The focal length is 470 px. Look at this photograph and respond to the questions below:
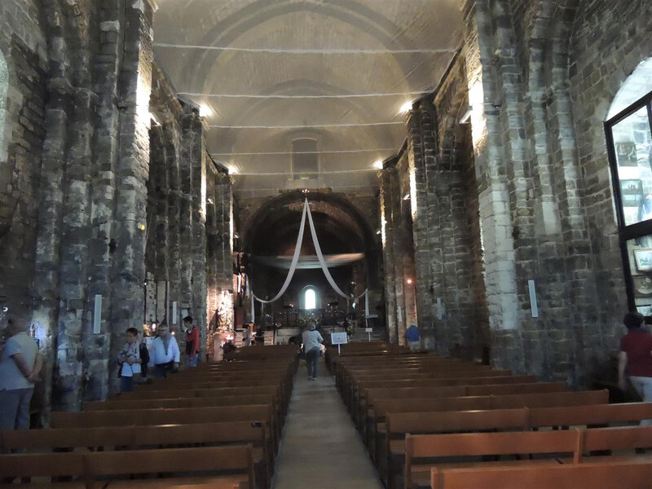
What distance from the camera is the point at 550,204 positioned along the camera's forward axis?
26.6 feet

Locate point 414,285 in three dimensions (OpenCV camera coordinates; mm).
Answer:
(3551, 1653, 18766)

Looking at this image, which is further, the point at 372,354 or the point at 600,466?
the point at 372,354

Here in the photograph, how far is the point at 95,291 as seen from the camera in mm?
7906

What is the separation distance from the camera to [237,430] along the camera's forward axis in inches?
137

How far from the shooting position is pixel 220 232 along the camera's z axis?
19828mm

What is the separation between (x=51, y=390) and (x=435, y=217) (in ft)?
36.1

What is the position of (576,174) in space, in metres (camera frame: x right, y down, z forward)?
(4.25, -1.20, 7.93)

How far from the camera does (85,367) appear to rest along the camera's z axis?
7.60 metres

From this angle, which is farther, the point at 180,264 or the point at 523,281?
the point at 180,264

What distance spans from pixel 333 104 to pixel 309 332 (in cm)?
889

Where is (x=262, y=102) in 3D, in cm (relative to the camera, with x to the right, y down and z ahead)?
(-225, -501, 1645)

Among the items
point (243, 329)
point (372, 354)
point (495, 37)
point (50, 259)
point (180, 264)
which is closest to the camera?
point (50, 259)

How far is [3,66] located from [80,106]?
1339 millimetres

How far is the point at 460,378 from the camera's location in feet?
19.9

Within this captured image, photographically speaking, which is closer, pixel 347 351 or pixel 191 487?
pixel 191 487

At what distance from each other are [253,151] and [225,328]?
290 inches

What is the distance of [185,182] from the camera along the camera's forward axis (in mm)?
14359

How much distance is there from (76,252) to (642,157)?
29.3ft

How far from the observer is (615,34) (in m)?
7.13

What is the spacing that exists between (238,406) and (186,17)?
33.6ft

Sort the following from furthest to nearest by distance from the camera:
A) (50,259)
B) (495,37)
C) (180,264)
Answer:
(180,264) > (495,37) > (50,259)

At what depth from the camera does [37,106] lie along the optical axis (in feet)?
25.3
